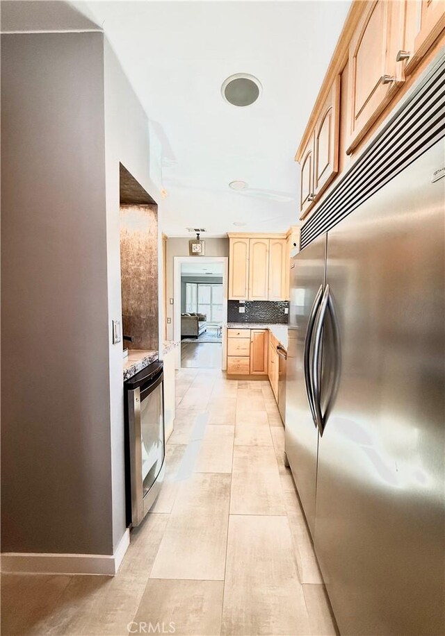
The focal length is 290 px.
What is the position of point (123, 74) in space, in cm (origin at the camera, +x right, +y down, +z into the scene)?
(-52, -129, 152)

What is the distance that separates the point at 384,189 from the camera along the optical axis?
0.83m

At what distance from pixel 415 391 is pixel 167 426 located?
2526 mm

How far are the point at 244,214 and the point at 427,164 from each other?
3615 mm

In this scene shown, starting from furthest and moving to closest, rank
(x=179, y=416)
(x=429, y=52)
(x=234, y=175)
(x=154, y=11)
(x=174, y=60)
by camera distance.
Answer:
1. (x=179, y=416)
2. (x=234, y=175)
3. (x=174, y=60)
4. (x=154, y=11)
5. (x=429, y=52)

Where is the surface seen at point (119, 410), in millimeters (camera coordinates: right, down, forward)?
(-542, 487, 1507)

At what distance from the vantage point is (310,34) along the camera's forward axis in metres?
1.27

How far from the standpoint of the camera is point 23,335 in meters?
1.39

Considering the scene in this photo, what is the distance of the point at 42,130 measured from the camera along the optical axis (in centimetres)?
133

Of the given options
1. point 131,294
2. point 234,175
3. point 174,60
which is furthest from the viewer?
point 234,175

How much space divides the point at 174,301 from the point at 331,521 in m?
4.85

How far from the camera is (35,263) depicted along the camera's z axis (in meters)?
1.37

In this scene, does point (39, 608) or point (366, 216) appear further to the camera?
point (39, 608)

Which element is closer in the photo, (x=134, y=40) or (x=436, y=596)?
(x=436, y=596)

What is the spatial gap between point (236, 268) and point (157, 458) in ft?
12.8

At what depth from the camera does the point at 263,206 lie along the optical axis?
3.71 m

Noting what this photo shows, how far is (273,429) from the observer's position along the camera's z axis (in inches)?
123

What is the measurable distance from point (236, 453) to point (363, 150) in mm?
2449

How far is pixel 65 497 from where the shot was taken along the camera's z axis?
1427mm

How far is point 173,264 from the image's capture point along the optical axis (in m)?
5.74

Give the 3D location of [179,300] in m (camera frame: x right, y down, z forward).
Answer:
(-0.87, -0.35, 5.74)

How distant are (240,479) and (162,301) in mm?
1523

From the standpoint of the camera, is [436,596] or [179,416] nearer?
[436,596]
